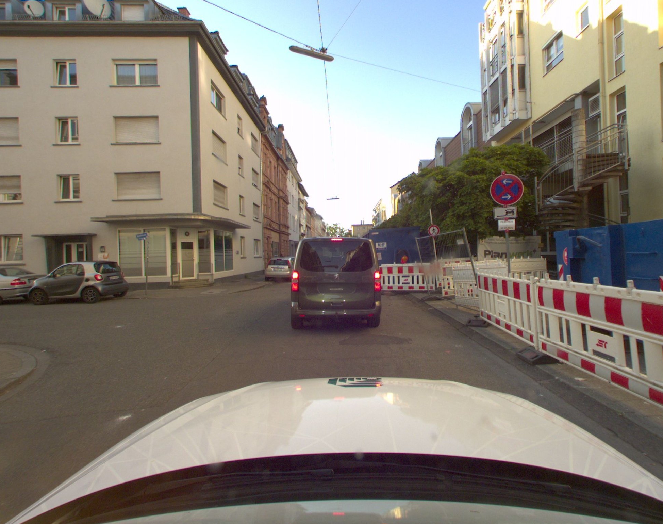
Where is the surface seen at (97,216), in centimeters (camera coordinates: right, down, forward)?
(-1118, -216, 1645)

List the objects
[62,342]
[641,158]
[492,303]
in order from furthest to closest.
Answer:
[641,158], [62,342], [492,303]

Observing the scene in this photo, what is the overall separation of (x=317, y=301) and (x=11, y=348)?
5.93 m

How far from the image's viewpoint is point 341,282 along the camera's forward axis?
6.44m

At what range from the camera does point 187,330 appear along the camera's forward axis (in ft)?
23.8

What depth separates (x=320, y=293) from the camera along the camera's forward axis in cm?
648

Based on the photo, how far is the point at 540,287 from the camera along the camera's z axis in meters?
4.22

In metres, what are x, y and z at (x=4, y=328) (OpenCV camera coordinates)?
(-7.76, 1.56, 8.40)

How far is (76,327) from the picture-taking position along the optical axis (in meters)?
8.36

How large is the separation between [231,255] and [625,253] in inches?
765

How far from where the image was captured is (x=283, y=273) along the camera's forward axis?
782 inches

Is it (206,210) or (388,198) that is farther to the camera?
(388,198)

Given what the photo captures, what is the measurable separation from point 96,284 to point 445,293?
12457mm

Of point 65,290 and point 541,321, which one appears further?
point 65,290

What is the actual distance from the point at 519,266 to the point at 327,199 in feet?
85.1

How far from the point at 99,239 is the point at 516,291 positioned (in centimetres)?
1814

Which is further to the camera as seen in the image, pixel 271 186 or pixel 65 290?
pixel 271 186

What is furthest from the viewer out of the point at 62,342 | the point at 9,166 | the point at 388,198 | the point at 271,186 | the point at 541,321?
the point at 388,198

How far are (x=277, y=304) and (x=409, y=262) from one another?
625 centimetres

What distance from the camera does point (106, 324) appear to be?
27.8 ft

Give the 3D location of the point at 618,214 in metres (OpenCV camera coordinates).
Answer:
(10.44, -1.71, 11.34)

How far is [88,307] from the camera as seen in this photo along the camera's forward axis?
11.5m

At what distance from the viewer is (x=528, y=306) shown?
453 centimetres
